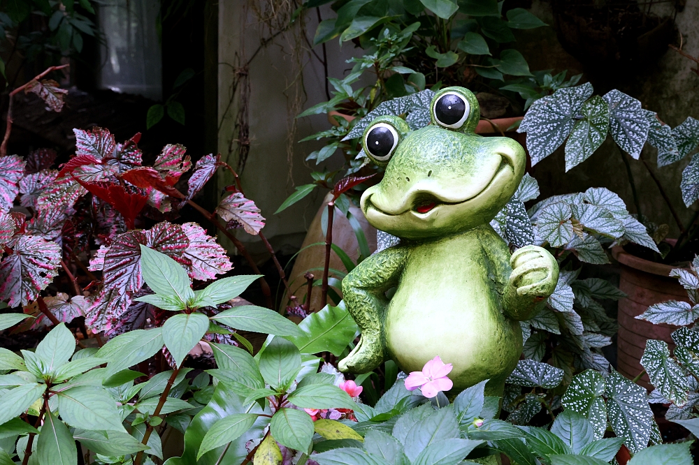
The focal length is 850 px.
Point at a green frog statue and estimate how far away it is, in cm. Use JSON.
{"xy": [444, 251], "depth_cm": 88.4}
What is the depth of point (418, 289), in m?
0.883
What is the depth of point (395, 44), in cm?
130.9
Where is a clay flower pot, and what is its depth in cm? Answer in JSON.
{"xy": [637, 301], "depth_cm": 140.8}
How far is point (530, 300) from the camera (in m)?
0.831
